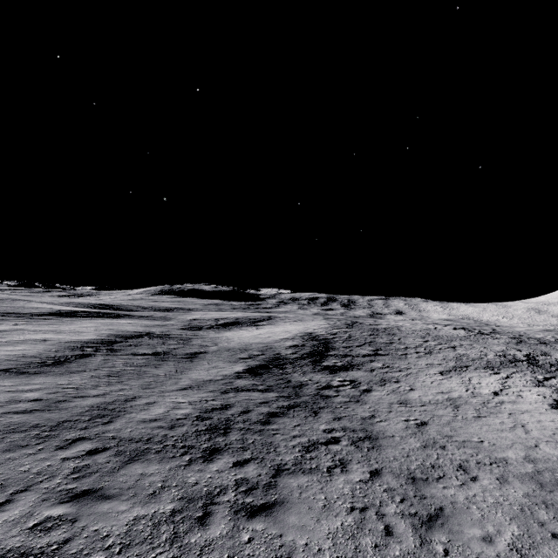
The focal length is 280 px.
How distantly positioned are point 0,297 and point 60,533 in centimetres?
6641

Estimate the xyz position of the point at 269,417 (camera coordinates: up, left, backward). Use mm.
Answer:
(-5990, 397, -12094)

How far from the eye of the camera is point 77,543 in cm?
507

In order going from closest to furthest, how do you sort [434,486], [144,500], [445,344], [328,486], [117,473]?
[144,500] < [117,473] < [328,486] < [434,486] < [445,344]

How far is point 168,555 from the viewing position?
5051 mm

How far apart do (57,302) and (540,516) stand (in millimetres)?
79912

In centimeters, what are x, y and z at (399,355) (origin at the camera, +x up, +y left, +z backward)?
(-724, -1146, -2648)

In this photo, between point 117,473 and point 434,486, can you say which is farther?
point 434,486

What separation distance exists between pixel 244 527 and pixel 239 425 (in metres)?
5.03

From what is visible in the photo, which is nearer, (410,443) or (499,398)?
(410,443)

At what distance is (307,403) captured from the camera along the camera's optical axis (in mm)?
14383

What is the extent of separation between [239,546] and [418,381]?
58.6 ft

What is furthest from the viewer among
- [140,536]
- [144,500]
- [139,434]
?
[139,434]

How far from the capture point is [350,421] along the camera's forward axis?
1250cm

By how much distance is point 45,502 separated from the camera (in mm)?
5922

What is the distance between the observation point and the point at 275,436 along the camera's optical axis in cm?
1034

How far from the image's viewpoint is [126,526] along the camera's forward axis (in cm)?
557

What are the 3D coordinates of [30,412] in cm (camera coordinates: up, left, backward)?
(-474, 881, -988)

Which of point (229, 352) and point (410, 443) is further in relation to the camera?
point (229, 352)

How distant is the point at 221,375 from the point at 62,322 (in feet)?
84.8

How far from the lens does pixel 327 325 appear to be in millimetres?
43094

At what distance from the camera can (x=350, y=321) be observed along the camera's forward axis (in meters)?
51.9

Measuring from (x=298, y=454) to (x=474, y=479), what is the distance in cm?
550
